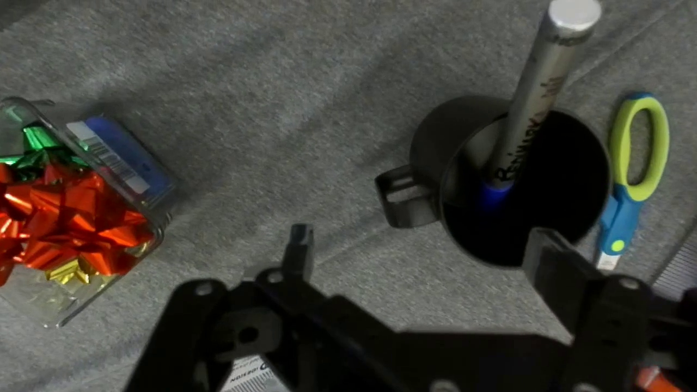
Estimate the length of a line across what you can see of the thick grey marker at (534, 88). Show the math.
True size ~ 1.5 cm
Endpoints: (519, 81), (554, 99)
Size in pixels = sqrt((554 - 519)**2 + (99 - 81)**2) = 39 px
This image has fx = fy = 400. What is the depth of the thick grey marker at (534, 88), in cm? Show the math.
Depth = focal length * true size / size in pixels = 400 * 1.5 / 39 = 15.4 cm
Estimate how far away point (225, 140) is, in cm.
28.9
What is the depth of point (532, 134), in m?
0.174
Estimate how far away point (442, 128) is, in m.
0.233
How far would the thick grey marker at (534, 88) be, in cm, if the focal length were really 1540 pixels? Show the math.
Depth = focal length * true size / size in pixels = 1540 * 1.5 / 39 = 59.2 cm
